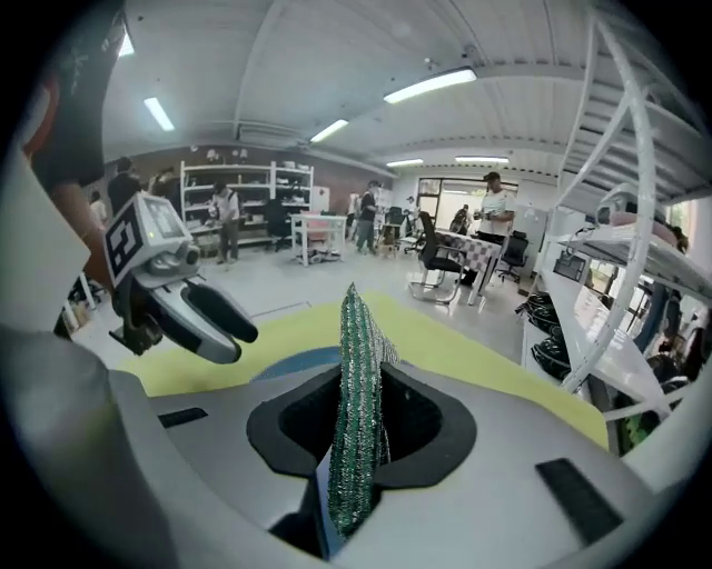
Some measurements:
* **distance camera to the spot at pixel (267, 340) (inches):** 10.2
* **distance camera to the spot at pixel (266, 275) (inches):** 89.2
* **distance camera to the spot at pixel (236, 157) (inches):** 112.6
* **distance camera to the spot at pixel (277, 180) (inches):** 142.7
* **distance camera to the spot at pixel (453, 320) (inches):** 63.8
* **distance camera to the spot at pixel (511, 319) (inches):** 64.8
